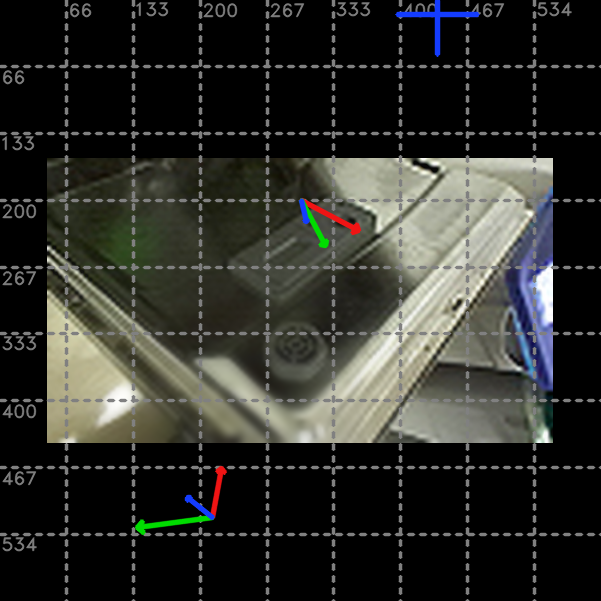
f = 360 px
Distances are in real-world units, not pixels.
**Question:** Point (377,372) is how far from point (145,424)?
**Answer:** 73.0cm

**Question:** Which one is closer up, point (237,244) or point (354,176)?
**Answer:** point (237,244)

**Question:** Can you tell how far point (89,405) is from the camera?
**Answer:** 79.5cm

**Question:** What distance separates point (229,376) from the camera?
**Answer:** 30.9cm

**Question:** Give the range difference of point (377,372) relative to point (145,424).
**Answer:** -53.8cm

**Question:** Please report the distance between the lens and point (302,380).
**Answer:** 30.3cm

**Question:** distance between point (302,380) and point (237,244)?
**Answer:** 22.1cm

